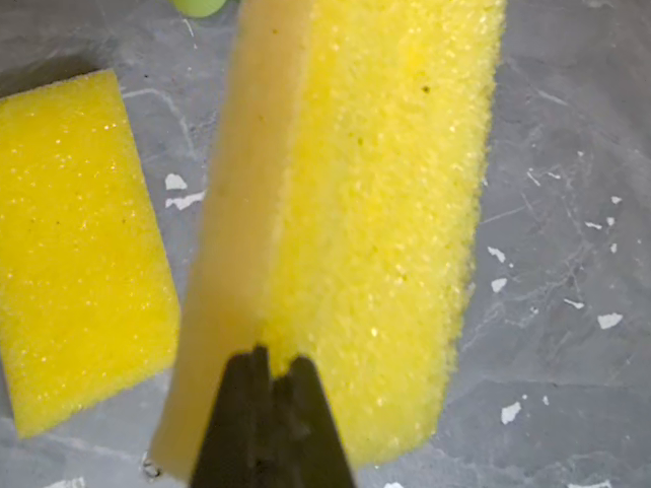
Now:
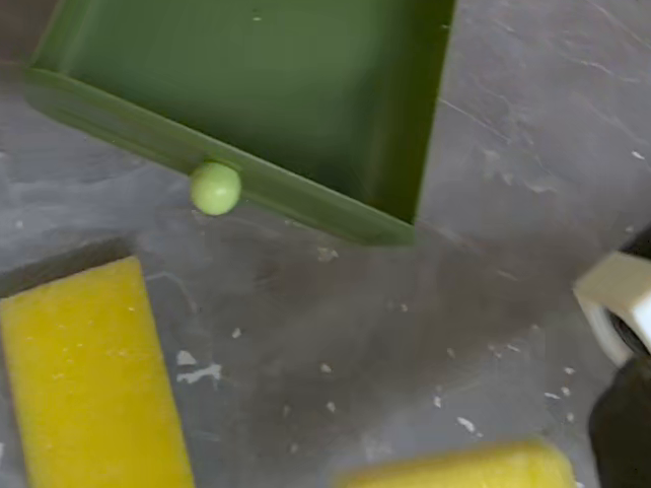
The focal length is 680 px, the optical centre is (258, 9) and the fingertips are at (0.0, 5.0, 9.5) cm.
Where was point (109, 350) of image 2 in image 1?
[80, 172]
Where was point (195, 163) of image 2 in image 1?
out of view
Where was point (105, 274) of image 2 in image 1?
[74, 88]
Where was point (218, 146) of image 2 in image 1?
out of view
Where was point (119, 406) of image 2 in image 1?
[92, 232]
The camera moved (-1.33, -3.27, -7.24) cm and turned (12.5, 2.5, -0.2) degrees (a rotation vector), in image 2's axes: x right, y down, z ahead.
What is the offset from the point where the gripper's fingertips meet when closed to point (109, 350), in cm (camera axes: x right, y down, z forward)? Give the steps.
In image 1: (80, 172)
Lens distortion: small
Without the rotation = (80, 172) rotated by (-12.5, -2.5, 0.2) degrees = (31, 343)
Parallax in x = 31 − 109 = -78 px
Pixels from centre = 31 − 258 = -227 px
Depth = (focal length × move right − pixels from centre × move ahead) ÷ parallax = (680 × (-1.33) − (-227) × (-7.24)) ÷ (-78) = (-904.4 − 1643.48) ÷ (-78) = -2547.88 ÷ (-78) = 32.7 cm
Right of the camera ≈ -7.2 cm
Down from the camera ≈ 15.4 cm
From the fingertips = (right, down, depth) − fingertips = (-7.2, 15.4, 32.7) − (0.0, 5.0, 9.5) = (-7.2, 10.4, 23.2) cm
Between the fingers? no
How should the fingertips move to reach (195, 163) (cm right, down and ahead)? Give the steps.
In image 1: out of view, so can't triangulate
Depth by eye ≈ 32.5 cm
Right of the camera ≈ -3.0 cm
Down from the camera ≈ 6.9 cm
From the fingertips = (right, down, depth) − fingertips = (-3.0, 6.9, 32.5) − (0.0, 5.0, 9.5) = (-3.0, 1.9, 23.0) cm
Between the fingers? no
